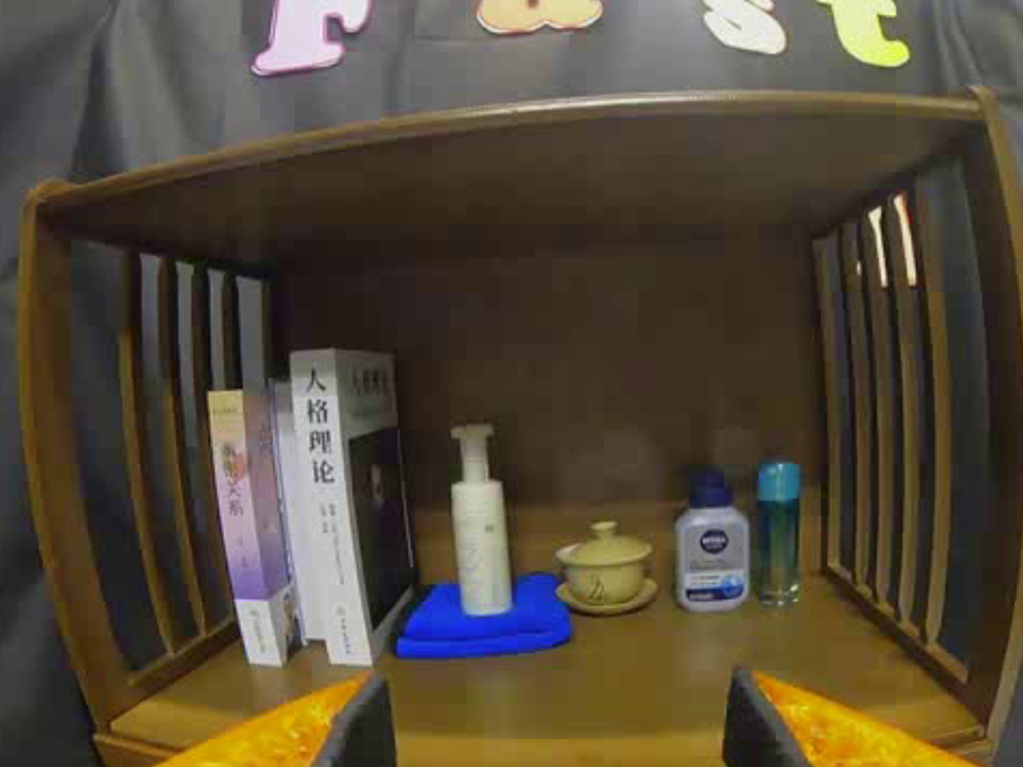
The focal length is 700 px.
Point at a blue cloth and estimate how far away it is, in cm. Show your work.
Pixel: (441, 632)
Endpoints: (404, 626), (569, 608)
Size in pixels = √((569 - 404)² + (626 - 608)²) = 166 px
Actual size ≈ 12.7 cm
Distance from the camera = focal length × actual size / size in pixels = 700 × 12.7 / 166 = 53.6 cm
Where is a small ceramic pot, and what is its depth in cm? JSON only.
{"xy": [604, 563], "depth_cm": 55.4}
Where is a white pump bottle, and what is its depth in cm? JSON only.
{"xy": [480, 493], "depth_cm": 55.6}
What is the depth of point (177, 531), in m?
0.47
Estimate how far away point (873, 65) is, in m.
1.24
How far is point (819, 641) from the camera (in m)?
0.48
